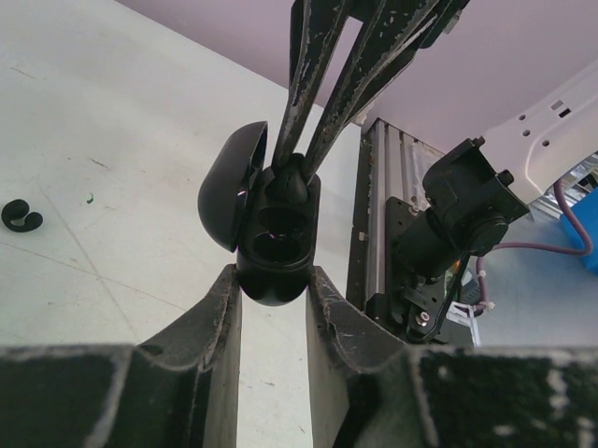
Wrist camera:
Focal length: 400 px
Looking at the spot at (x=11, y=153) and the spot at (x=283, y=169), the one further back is the spot at (x=11, y=153).
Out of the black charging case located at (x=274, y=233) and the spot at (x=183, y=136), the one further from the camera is the spot at (x=183, y=136).
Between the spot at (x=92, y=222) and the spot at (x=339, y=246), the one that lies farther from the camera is the spot at (x=339, y=246).
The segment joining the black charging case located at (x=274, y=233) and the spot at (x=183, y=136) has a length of 0.36 m.
